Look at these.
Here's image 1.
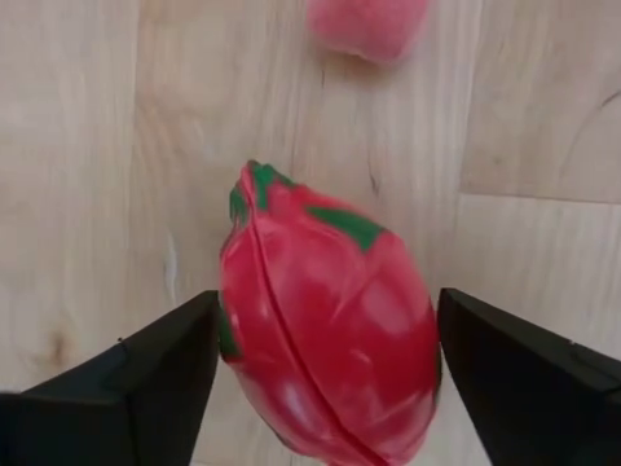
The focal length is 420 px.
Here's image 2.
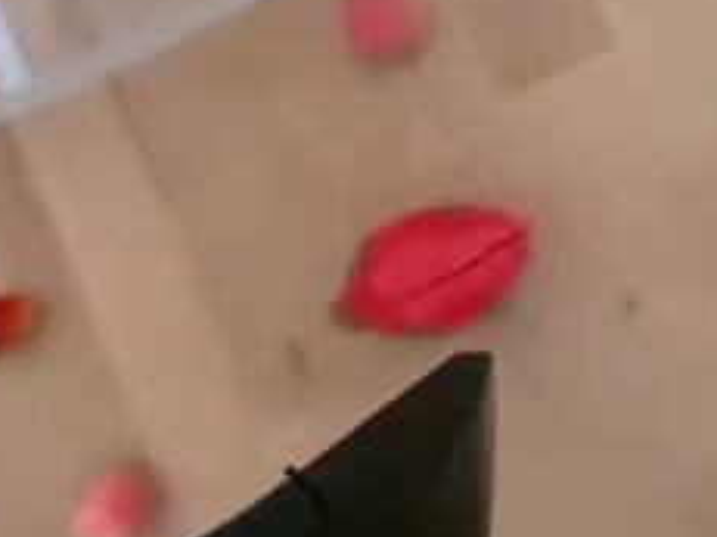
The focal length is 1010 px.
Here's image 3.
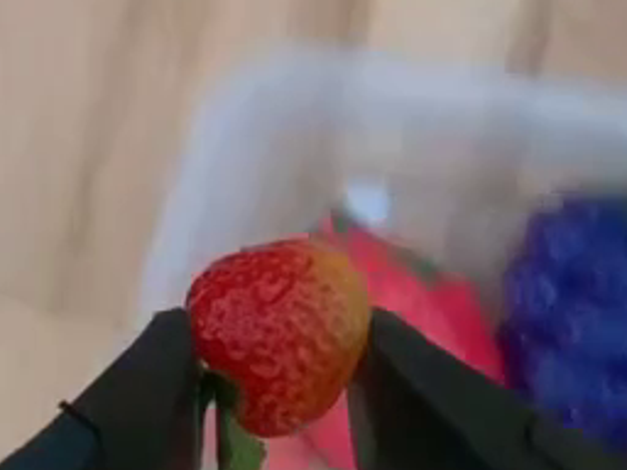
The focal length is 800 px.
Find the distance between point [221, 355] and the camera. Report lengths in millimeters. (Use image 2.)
I'd estimate 415 mm.

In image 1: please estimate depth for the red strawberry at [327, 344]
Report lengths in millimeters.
Estimated at 79 mm.

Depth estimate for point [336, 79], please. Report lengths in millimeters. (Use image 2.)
394 mm from the camera.

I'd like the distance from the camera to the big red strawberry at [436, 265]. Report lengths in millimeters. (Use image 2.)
Its depth is about 346 mm.

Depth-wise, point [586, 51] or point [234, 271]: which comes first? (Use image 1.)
Point [234, 271] is the nearer one.

